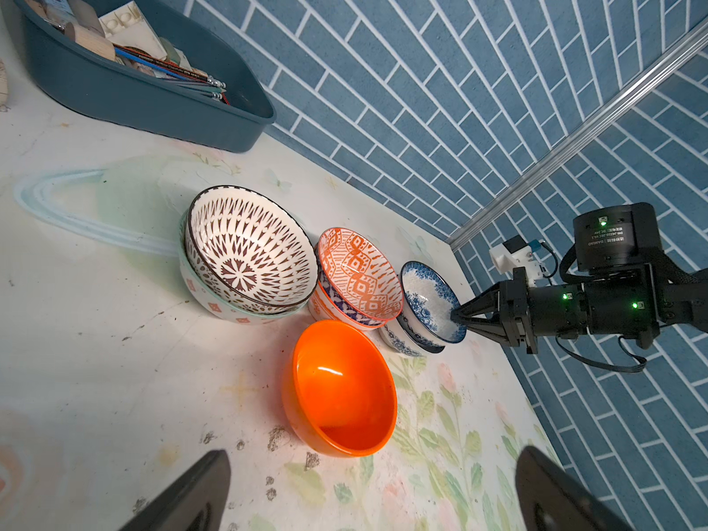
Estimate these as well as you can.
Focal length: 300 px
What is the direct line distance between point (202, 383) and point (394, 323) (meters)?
0.209 m
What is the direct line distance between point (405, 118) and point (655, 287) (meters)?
0.485 m
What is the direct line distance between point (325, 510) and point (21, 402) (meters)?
0.207 m
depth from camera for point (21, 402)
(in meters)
0.171 m
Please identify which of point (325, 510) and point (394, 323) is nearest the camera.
point (325, 510)
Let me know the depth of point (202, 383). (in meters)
0.232 m
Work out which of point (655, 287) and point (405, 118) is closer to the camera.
point (655, 287)
